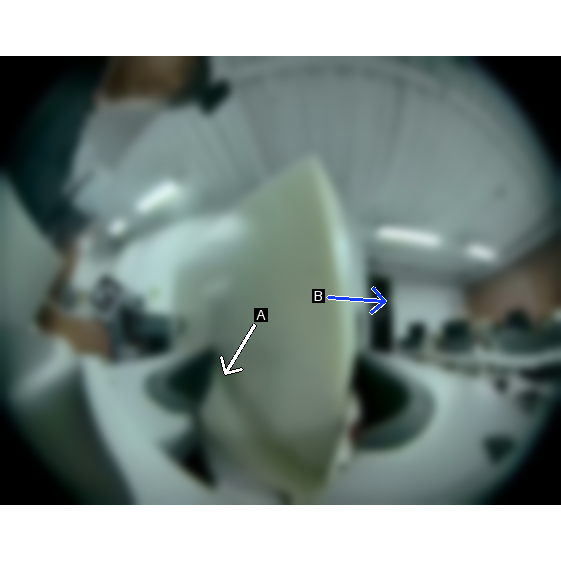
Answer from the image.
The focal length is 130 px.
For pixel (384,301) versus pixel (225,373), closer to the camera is pixel (225,373).
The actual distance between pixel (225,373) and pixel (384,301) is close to 469cm.
